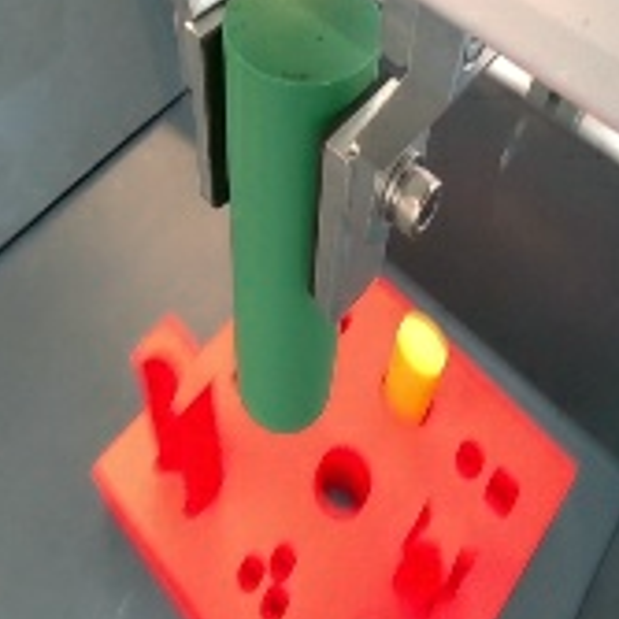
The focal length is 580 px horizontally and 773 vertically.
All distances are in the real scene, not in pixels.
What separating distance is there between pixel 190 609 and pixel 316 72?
0.29 meters

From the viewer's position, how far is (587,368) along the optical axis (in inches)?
17.45

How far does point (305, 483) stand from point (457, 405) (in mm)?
118

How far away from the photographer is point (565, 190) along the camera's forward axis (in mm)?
394

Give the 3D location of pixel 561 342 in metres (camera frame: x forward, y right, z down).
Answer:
(0.447, 0.187, 0.019)

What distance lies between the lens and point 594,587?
41.0 centimetres

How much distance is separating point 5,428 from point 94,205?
7.14 inches

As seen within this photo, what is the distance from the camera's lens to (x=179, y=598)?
1.170 feet

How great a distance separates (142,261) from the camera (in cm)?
51.0

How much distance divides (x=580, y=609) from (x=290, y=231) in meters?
0.37

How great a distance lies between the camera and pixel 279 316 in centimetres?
15.2

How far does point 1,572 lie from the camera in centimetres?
38.0

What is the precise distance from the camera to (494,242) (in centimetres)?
44.6

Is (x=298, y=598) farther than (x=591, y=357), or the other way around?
(x=591, y=357)

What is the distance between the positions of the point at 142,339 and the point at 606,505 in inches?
14.67

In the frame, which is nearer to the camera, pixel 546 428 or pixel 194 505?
pixel 194 505

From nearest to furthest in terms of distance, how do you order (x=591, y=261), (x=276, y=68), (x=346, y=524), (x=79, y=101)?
(x=276, y=68), (x=346, y=524), (x=591, y=261), (x=79, y=101)

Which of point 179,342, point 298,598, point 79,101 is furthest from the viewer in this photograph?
point 79,101

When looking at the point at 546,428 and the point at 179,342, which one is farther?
the point at 546,428

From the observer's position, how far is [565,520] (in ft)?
1.43

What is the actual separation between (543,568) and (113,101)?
0.48 meters

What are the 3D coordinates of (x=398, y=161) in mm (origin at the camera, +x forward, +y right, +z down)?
(112, 17, -21)

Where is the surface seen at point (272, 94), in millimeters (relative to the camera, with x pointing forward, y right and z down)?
(121, -8, -33)
